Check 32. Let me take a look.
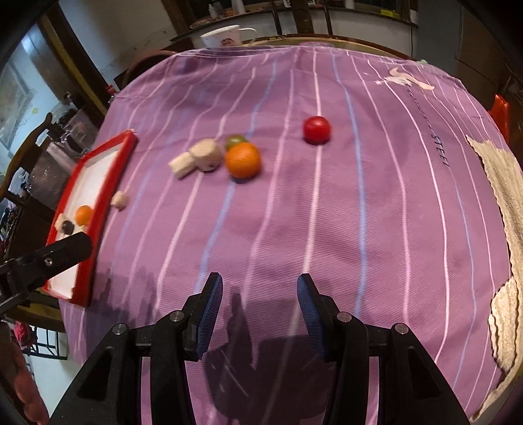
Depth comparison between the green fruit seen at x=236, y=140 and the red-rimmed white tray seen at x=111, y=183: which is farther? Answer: The red-rimmed white tray lies farther out.
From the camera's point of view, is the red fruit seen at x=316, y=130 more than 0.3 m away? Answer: No
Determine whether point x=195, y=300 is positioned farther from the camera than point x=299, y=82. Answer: No
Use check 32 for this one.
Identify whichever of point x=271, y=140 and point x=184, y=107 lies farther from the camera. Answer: I think point x=184, y=107.
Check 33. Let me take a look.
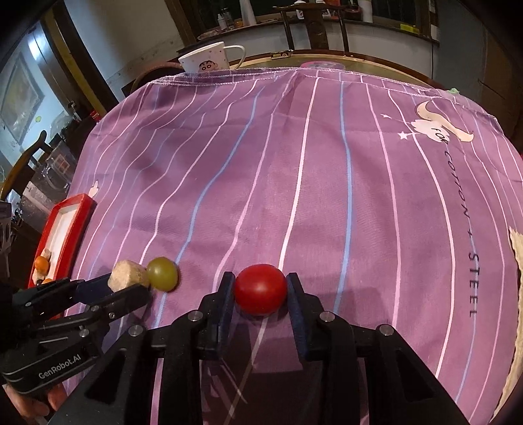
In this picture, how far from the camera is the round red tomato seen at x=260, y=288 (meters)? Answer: Looks like 0.103 m.
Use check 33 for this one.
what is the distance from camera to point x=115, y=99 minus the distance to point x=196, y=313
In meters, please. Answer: That's about 1.003 m.
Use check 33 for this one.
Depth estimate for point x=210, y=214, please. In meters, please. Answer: The camera is 0.171 m from point x=210, y=214.
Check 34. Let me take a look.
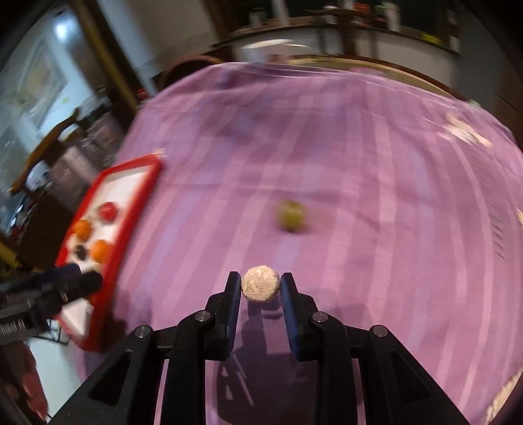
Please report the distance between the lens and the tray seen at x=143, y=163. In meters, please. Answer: It's roughly 0.294 m from the lens.
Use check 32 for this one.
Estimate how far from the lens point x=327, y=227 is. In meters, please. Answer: Around 0.157 m.
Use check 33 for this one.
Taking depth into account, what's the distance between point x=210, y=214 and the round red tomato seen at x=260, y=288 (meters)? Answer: Just about 0.091 m.
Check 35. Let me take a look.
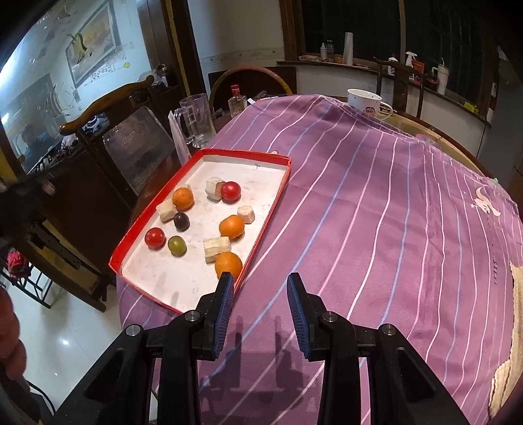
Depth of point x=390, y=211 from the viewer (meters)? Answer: Roughly 0.276 m from the viewpoint.
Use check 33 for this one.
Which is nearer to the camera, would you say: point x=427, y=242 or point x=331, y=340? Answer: point x=331, y=340
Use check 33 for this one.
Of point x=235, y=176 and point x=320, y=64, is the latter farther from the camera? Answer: Yes
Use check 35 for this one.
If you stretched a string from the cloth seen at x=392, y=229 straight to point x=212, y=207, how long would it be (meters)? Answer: Roughly 0.291 m.
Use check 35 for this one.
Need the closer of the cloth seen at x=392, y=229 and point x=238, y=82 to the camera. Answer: The cloth seen at x=392, y=229 is in front.
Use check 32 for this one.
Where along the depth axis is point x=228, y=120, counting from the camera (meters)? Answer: Close to 0.247 m.
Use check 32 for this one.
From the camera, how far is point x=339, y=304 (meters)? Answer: It's about 0.129 m away.
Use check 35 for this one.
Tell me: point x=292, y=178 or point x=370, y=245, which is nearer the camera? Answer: Point x=370, y=245 is closest.
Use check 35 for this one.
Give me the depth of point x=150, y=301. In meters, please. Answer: Somewhere near 0.247 m.
